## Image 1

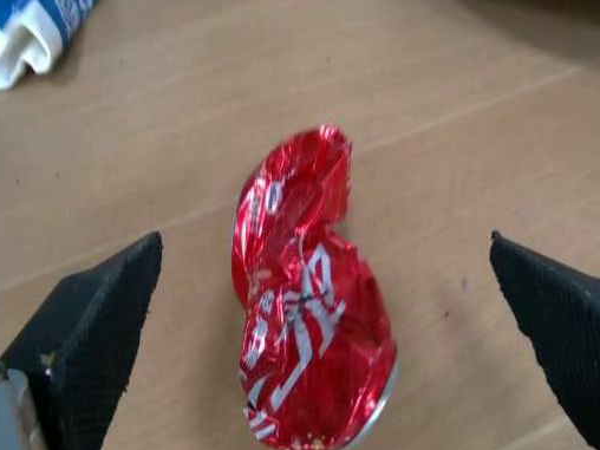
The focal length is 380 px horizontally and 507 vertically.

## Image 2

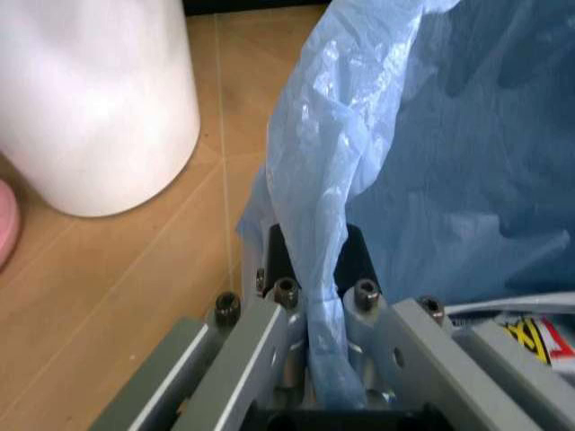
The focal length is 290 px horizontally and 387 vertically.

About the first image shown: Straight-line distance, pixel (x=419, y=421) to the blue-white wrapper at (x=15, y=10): 33 cm.
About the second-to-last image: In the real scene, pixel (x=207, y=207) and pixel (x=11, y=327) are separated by 12 cm, point to point.
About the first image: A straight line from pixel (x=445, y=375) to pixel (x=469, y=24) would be 20 cm long.
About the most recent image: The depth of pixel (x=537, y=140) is 17 cm.
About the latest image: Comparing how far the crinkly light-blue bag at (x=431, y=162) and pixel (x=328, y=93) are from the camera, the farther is the crinkly light-blue bag at (x=431, y=162).
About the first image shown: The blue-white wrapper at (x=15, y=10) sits 26 cm from the camera.
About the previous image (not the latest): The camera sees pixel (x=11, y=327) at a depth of 20 cm.
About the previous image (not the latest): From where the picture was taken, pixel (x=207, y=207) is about 23 cm away.
